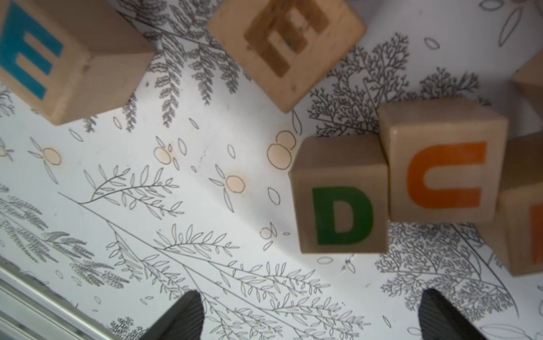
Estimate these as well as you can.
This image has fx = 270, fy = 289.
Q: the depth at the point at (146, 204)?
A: 140 millimeters
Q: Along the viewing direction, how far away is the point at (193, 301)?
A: 97 millimeters
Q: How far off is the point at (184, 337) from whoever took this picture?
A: 91 millimeters
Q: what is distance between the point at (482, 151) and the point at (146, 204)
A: 140 millimeters
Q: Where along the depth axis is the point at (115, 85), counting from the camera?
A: 104 millimeters
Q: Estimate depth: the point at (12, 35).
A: 86 millimeters
